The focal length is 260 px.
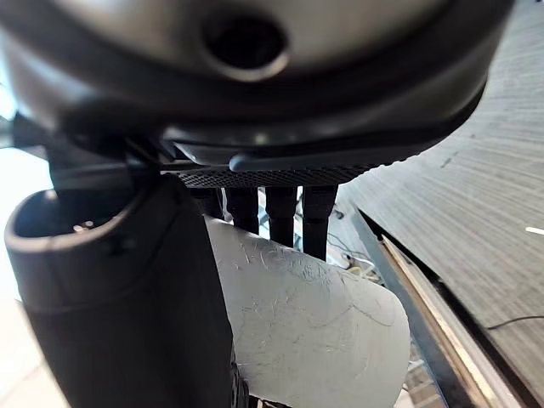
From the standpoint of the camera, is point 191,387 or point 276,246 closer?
point 191,387

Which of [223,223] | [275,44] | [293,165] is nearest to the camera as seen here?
[275,44]

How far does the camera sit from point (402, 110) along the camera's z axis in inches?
2.22

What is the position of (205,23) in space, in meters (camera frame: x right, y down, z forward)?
(-0.011, -0.032, 0.043)

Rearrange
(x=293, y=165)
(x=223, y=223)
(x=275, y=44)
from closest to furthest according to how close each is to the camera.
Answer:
(x=275, y=44), (x=293, y=165), (x=223, y=223)

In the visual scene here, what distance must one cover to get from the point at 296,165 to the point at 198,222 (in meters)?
0.029

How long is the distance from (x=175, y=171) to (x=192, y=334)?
0.133 feet

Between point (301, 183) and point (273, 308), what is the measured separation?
0.046 meters

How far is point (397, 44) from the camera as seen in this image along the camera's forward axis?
1.86 inches

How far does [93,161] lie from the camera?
51mm

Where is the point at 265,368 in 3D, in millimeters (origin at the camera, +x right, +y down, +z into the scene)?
(-2, 52, 86)

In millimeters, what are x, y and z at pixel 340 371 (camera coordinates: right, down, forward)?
(25, 56, 91)

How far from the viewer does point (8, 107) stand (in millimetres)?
48

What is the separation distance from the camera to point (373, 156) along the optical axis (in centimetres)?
6.7

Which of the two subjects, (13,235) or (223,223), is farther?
(223,223)

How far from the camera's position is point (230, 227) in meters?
0.103

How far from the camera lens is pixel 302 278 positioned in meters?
0.100

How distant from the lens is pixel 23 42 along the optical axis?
41mm

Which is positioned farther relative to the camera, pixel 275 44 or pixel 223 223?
pixel 223 223

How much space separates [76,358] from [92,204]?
30 mm

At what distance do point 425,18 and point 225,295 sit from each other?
86mm

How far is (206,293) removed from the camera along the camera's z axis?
0.067m

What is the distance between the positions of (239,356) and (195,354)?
0.094 ft
